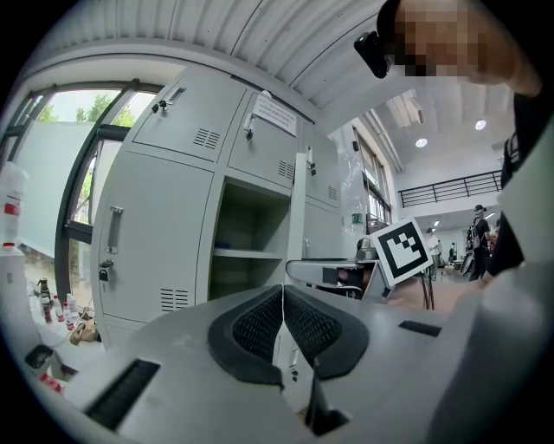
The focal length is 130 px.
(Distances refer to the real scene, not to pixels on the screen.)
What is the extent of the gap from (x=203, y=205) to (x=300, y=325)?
330 millimetres

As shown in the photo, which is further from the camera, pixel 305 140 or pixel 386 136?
pixel 386 136

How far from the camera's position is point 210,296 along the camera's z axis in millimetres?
459

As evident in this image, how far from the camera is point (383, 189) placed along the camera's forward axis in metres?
4.326

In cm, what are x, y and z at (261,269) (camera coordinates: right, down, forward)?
(-8.2, 22.7, 60.2)

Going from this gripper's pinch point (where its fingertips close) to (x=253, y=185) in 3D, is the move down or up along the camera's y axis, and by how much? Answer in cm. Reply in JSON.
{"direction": "up", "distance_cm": 16.8}

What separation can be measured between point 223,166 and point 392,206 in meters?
6.205

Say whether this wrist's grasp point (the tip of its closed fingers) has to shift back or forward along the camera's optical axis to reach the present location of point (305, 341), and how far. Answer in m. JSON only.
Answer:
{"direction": "back", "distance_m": 0.036}

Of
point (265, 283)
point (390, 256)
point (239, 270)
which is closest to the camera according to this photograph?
point (390, 256)

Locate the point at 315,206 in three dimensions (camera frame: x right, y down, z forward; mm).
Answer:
(155, -63, 539)

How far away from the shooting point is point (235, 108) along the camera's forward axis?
37.6 cm

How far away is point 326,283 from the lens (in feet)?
0.527

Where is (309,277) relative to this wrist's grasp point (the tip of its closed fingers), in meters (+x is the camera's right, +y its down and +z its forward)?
(0.036, 0.028, 0.068)

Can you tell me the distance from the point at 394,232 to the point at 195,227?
381 mm

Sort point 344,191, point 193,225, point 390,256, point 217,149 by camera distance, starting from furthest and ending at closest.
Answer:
point 344,191 → point 217,149 → point 193,225 → point 390,256

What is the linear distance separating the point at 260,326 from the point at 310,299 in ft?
0.128

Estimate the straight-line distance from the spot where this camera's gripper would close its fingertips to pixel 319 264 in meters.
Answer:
0.079

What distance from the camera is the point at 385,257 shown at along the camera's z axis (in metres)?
0.121

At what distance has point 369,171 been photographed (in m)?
3.429

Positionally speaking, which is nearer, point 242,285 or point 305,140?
point 305,140

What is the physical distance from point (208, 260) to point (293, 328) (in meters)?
0.282

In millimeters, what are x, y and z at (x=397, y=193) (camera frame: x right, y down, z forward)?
(5325, -1256, 4606)

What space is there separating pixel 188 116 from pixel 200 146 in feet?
0.397

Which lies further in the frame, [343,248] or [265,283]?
[343,248]

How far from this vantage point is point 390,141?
365.9 cm

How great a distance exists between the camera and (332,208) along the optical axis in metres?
0.610

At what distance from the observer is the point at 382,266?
4.74 inches
